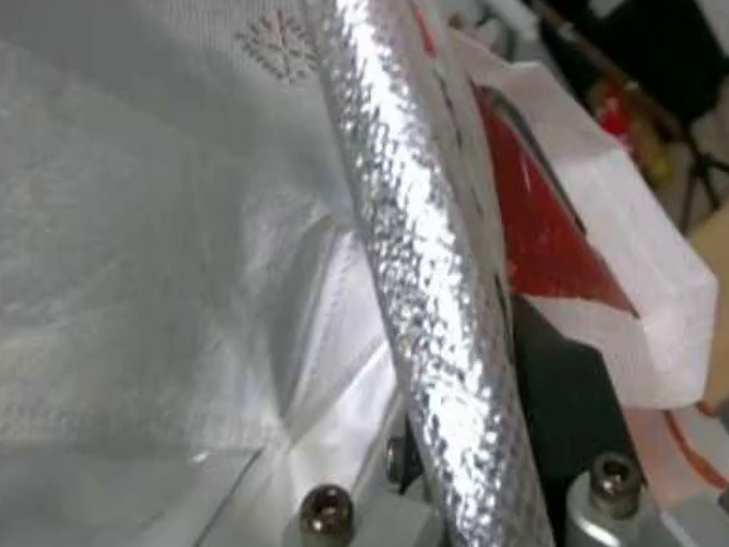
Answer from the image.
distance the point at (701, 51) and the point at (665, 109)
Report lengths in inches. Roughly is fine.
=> 9 in
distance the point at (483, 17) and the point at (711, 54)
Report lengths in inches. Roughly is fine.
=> 70 in
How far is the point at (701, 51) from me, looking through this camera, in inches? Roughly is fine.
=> 93 in
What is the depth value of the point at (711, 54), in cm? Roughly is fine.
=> 235 cm
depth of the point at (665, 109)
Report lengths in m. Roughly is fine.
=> 2.48 m
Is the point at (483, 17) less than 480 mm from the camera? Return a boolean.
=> false
